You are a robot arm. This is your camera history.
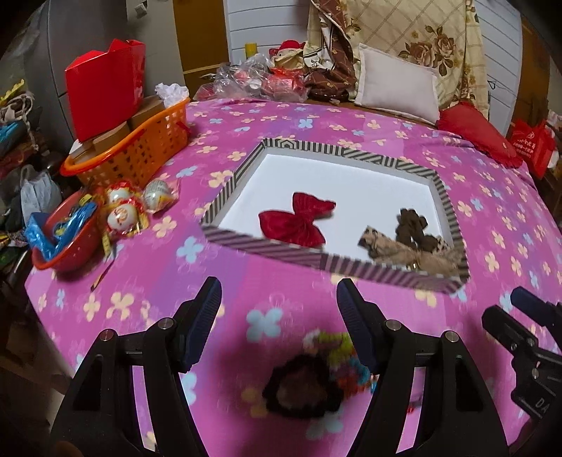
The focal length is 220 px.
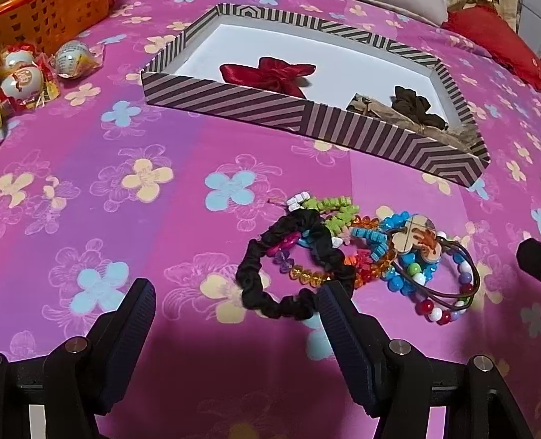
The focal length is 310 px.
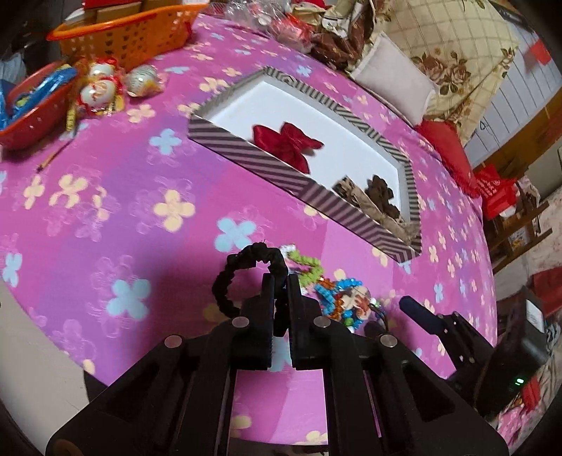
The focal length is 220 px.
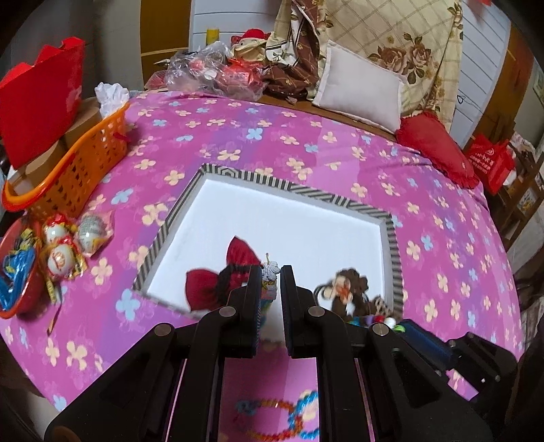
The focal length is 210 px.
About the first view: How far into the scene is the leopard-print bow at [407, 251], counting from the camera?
213 mm
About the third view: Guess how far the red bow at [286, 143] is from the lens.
239 mm
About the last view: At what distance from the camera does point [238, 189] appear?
341 mm
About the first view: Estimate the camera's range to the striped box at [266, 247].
232 mm
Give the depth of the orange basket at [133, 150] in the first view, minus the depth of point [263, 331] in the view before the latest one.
234 mm
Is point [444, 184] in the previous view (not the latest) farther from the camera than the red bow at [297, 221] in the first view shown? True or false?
True
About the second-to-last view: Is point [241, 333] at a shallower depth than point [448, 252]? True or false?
True
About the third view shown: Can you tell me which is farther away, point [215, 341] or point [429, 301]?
Point [429, 301]
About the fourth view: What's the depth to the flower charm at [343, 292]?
234 mm
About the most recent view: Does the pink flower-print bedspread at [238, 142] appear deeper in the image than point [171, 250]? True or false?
True
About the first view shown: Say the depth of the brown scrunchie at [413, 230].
239 mm
